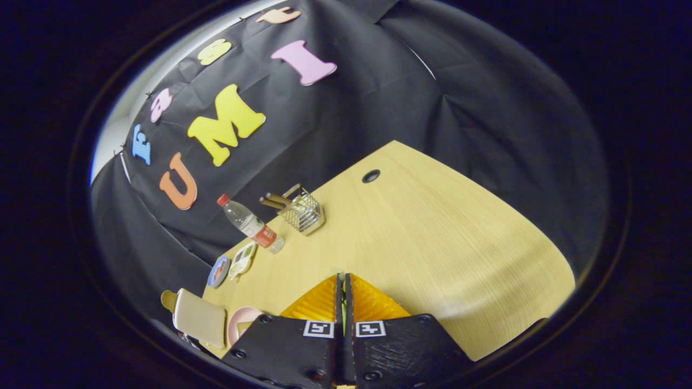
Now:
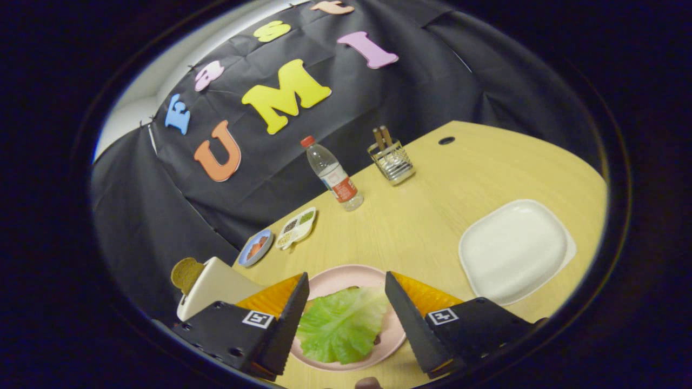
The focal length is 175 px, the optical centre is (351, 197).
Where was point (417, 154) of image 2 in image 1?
[338, 193]
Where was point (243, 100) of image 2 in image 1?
[189, 133]
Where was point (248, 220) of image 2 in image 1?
[215, 242]
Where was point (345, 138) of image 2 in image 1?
[282, 166]
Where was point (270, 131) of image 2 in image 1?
[216, 163]
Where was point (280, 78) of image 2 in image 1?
[217, 108]
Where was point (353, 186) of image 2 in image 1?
[270, 234]
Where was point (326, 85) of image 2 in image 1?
[260, 111]
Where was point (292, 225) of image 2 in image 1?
[240, 255]
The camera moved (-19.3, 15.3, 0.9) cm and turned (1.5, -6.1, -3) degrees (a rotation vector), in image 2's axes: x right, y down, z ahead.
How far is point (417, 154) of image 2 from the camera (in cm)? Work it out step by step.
In image 1: (338, 193)
Lens distortion: too large to triangulate
Estimated depth ≈ 52.0 cm
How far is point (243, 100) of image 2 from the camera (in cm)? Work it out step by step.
In image 1: (189, 133)
Lens distortion: too large to triangulate
Estimated depth ≈ 60.5 cm
